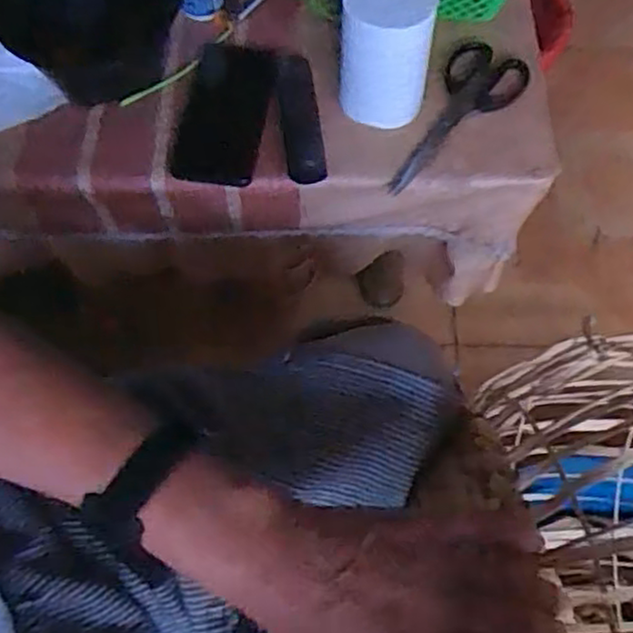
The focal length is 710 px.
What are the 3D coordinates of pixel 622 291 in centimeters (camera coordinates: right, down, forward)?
(47.3, -4.0, 107.9)

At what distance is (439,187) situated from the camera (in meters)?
0.643

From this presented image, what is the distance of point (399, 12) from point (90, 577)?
464mm

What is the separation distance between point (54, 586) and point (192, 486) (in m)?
0.136

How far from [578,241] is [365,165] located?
60.1 cm

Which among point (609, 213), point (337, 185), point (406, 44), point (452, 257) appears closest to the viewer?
point (406, 44)

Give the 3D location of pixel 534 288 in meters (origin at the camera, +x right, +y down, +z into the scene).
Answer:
(0.337, -0.044, 1.082)

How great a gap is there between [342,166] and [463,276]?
0.191 m

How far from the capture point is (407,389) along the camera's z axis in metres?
0.505

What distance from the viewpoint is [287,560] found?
14.85 inches

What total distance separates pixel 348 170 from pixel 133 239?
24.2 cm

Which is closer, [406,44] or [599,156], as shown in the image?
[406,44]

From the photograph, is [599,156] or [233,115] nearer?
[233,115]

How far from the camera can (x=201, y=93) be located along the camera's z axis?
0.677m

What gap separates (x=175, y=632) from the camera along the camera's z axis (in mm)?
481

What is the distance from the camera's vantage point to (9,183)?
64.9cm

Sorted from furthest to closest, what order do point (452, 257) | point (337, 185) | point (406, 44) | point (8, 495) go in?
1. point (452, 257)
2. point (337, 185)
3. point (406, 44)
4. point (8, 495)

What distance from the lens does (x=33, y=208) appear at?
2.218 feet

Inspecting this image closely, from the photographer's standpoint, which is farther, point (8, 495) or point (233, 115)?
point (233, 115)

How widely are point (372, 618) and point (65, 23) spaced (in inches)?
23.03

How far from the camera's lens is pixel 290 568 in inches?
14.77

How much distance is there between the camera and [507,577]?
0.389 metres

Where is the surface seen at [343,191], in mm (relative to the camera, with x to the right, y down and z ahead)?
(25, -117, 648)
